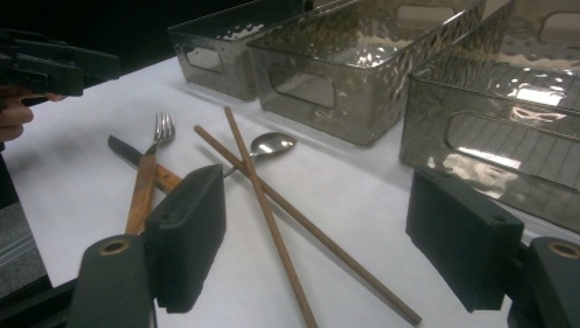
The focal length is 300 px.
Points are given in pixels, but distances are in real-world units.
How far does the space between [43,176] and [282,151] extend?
243 millimetres

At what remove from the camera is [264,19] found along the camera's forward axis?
530 mm

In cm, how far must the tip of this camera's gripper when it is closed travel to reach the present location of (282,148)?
17.4

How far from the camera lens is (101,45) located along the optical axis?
52.8cm

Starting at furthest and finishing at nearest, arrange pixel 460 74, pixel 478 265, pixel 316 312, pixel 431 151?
pixel 460 74, pixel 431 151, pixel 316 312, pixel 478 265

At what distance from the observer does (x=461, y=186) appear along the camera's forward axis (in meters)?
0.081

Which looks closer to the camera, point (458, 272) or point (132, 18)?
point (458, 272)

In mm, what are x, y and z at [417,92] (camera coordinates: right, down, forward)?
(88, -50, 204)

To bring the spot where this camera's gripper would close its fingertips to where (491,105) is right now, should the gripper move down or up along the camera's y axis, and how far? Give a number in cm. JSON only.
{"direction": "up", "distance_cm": 4.1}

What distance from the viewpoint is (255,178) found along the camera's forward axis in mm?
233

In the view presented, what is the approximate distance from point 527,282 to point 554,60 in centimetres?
40.9

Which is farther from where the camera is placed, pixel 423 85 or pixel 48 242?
pixel 48 242

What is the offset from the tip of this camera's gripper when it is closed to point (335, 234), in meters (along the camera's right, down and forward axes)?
(0.023, 0.041, 0.090)

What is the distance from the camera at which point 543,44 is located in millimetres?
342

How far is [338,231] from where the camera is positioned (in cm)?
20.4

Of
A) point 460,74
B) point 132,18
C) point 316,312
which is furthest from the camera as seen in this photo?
point 132,18

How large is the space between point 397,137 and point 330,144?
0.207 ft

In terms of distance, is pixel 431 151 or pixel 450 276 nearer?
pixel 450 276

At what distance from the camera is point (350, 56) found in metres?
0.450

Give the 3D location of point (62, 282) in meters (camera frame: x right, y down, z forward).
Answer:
(-0.151, 0.079, 0.197)

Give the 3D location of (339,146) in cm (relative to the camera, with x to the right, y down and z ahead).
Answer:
(4.7, -1.6, 28.0)

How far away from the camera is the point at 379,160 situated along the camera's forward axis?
0.846 feet

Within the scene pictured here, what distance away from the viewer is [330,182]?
0.244m

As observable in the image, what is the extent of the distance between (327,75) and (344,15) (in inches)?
8.71

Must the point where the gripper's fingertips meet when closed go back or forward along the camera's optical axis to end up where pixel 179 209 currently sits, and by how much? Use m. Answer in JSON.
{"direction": "back", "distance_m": 0.043}

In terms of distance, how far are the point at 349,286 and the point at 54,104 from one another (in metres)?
0.496

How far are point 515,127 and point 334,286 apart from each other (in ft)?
0.459
